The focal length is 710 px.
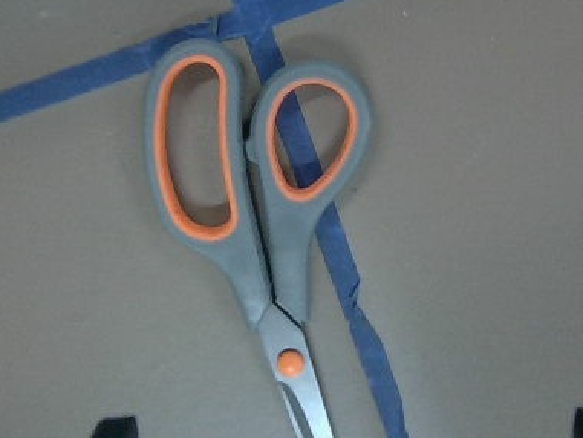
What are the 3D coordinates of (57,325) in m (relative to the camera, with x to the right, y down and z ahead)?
(-0.086, 0.039, 0.266)

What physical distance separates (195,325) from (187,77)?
0.09 m

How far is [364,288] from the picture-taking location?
26.5 centimetres

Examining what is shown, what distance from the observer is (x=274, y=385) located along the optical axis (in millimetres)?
274

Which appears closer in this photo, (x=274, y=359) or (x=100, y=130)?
(x=100, y=130)

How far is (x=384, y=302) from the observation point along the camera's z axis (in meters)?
0.27

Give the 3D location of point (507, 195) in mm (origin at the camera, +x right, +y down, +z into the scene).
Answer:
(78, -9, 257)

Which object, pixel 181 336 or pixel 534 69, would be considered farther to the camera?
pixel 181 336

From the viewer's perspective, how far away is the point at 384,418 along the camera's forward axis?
0.917 feet

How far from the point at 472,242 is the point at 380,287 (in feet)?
0.12

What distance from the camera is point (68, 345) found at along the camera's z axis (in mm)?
269

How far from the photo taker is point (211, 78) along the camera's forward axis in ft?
0.80

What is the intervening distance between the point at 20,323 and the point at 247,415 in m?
0.09

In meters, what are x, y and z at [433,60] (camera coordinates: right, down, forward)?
(0.049, -0.055, 0.244)

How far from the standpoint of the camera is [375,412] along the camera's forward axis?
279 mm

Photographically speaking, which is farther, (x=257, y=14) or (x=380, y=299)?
(x=380, y=299)

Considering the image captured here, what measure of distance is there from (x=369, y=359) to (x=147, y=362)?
83mm

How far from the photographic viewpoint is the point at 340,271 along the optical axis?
264 mm

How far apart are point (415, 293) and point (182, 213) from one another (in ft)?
0.30

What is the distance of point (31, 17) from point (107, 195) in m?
0.07

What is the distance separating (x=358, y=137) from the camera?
0.790 ft
